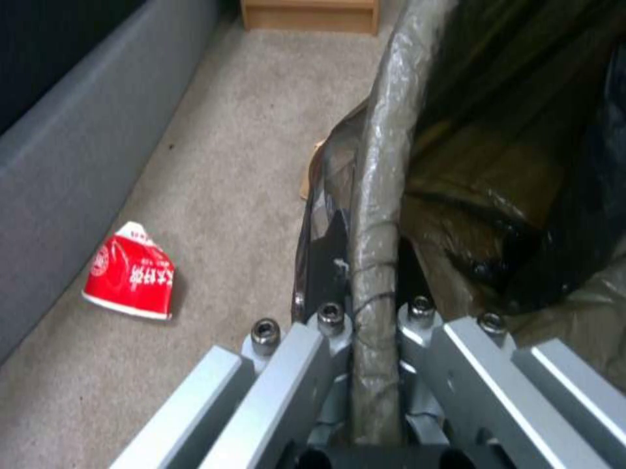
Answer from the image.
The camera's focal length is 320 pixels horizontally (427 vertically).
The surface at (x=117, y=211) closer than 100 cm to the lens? Yes
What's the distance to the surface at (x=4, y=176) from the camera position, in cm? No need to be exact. It's about 40 cm away.
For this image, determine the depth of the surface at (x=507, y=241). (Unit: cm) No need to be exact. The camera is 23 cm from the surface at (x=507, y=241).
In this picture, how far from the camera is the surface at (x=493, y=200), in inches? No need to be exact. 9 in.
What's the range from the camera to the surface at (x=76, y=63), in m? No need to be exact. Approximately 0.50 m.
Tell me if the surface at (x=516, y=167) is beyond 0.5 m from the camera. No
